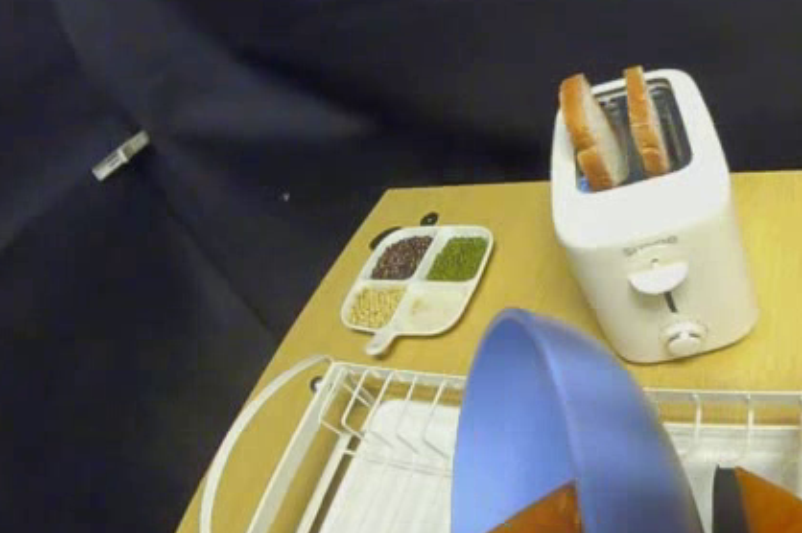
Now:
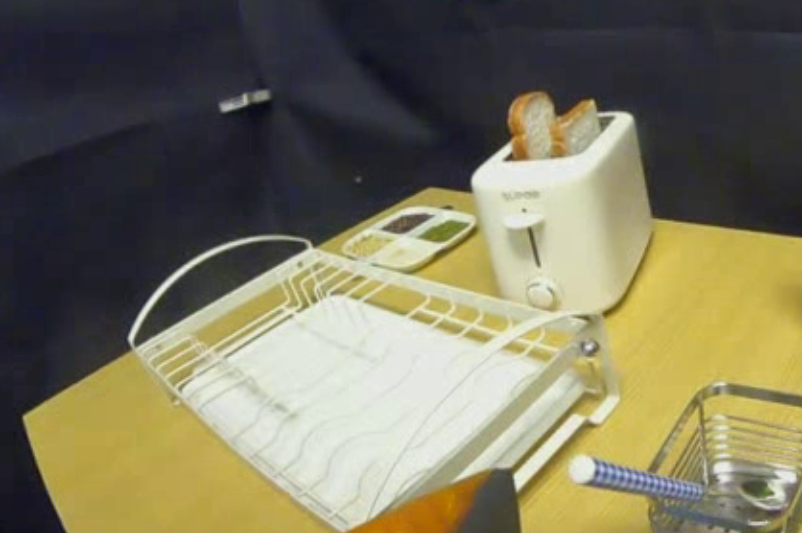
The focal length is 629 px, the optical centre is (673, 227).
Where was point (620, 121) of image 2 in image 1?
[679, 85]
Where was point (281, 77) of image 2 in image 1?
[151, 109]
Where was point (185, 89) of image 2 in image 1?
[48, 170]
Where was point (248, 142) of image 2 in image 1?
[143, 200]
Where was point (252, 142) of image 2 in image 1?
[148, 198]
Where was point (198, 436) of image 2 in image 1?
out of view
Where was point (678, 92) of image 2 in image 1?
[710, 23]
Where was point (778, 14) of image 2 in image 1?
out of view
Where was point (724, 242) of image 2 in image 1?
out of view
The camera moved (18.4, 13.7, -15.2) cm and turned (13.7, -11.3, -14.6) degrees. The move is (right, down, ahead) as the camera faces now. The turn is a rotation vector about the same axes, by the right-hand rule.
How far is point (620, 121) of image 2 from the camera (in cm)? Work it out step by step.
Same point in image 1: (679, 85)
Lens distortion: too large to triangulate
Depth ≈ 65.1 cm
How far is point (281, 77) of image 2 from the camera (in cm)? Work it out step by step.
Same point in image 1: (151, 109)
Lens distortion: too large to triangulate
Depth ≈ 99.3 cm
